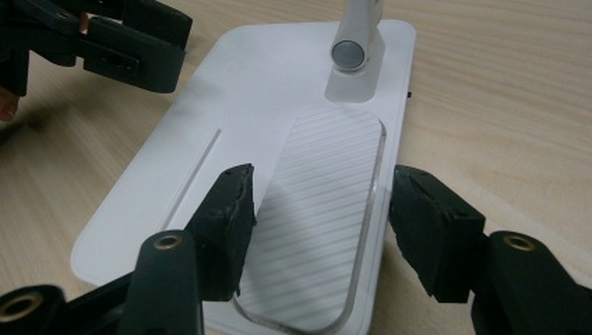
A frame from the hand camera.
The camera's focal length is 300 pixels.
line length the surface at (400, 38) to the surface at (39, 272) ... 20.5 cm.
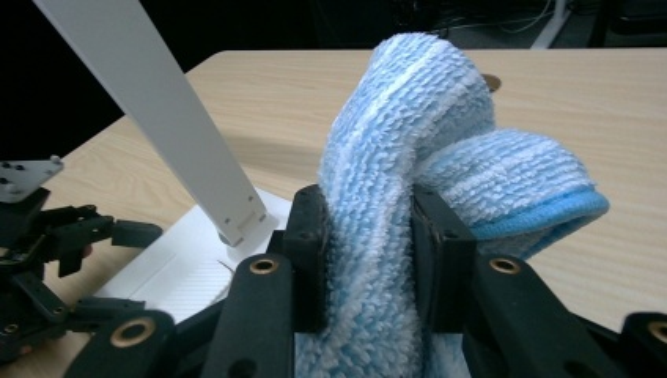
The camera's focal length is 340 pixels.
line length the surface at (268, 306) to the surface at (453, 59) ... 7.6 cm.
